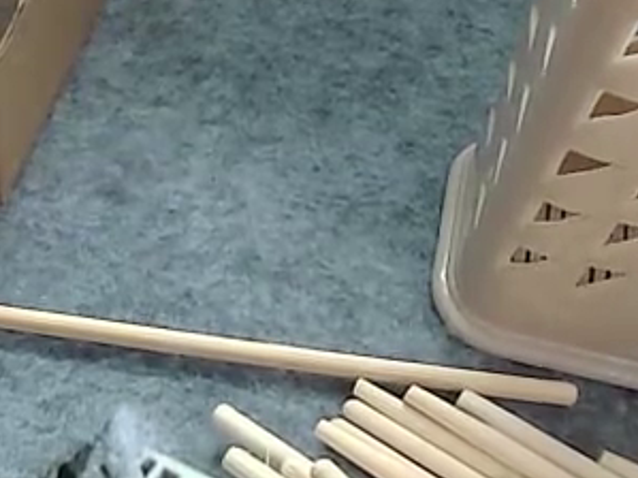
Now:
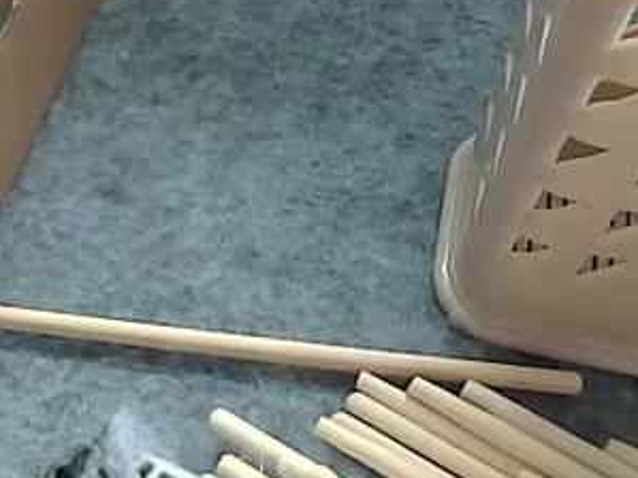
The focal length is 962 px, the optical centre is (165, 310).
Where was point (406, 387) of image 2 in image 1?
[403, 395]
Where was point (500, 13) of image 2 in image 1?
[501, 22]
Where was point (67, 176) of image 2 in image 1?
[69, 176]
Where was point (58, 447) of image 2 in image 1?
[57, 447]
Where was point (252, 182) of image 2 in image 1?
[254, 186]
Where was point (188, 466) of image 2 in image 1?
[190, 464]
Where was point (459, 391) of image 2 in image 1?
[455, 400]
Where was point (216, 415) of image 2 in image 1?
[219, 411]
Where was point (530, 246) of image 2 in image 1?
[528, 257]
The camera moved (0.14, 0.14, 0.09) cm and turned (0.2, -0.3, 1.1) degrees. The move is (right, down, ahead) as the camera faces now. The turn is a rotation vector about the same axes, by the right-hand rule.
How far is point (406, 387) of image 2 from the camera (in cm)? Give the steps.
Same point in image 1: (403, 395)
Lens distortion: small
Without the rotation = (403, 395) rotated by (-0.2, 0.3, -1.1) degrees = (410, 394)
Disparity in y = 394 - 387 = 7 px, too small to triangulate
Estimated depth ≈ 23.2 cm
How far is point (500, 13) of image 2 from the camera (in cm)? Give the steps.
Same point in image 1: (501, 22)
Lens distortion: small
Without the rotation = (501, 22) rotated by (-0.2, 0.3, -1.1) degrees = (501, 19)
Disparity in y = 19 - 13 = 6 px, too small to triangulate
Estimated depth ≈ 30.9 cm
